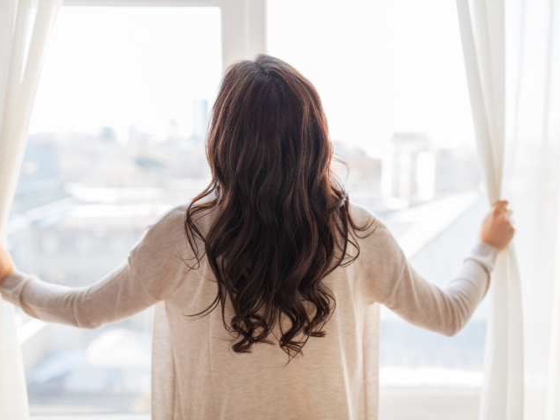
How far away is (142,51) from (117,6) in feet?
0.49

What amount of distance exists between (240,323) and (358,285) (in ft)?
0.95

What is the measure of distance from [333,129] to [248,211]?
0.59 metres

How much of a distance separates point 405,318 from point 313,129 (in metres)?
0.53

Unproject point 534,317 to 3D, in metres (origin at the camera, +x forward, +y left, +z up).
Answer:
(1.12, -0.75, -0.32)

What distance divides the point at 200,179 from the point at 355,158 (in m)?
0.53

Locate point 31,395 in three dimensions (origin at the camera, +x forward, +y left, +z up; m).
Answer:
(1.35, 0.89, -0.66)

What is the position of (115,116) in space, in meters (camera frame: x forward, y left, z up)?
(1.24, 0.54, 0.31)

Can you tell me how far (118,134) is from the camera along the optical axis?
1.25 m

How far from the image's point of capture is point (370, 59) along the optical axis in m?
1.21

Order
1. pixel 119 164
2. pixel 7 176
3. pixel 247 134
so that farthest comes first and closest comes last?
pixel 119 164 → pixel 7 176 → pixel 247 134

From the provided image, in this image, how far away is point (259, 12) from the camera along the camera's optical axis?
1.14 metres

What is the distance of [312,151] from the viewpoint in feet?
2.60

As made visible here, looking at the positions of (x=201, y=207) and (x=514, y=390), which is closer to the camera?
(x=201, y=207)

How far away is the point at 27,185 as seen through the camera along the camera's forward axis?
49.7 inches

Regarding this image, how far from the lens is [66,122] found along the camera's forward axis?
1237mm

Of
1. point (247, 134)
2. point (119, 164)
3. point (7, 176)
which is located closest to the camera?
point (247, 134)

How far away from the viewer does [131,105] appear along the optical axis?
1.23 metres

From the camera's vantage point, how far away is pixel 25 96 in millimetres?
1006

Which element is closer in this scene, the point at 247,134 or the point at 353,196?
the point at 247,134

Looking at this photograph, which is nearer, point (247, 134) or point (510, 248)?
point (247, 134)

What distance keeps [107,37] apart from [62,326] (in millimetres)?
992

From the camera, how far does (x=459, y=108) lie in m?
1.26
